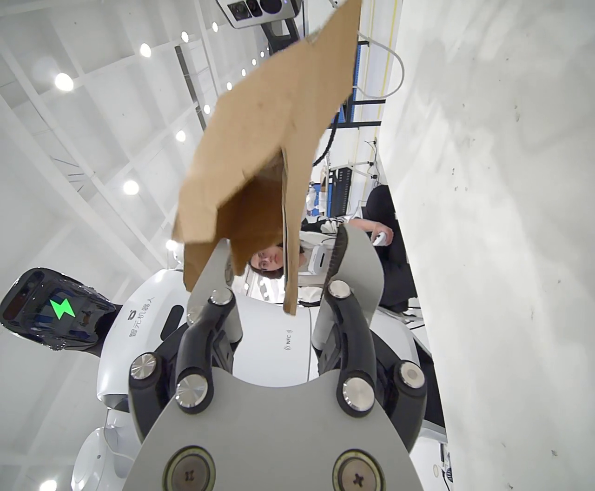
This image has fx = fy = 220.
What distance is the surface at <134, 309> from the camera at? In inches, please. 16.5 inches
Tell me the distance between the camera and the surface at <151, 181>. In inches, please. 132.3 inches
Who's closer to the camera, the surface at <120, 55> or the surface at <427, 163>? The surface at <427, 163>
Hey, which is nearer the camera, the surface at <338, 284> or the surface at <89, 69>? The surface at <338, 284>
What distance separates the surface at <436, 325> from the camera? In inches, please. 10.3 inches
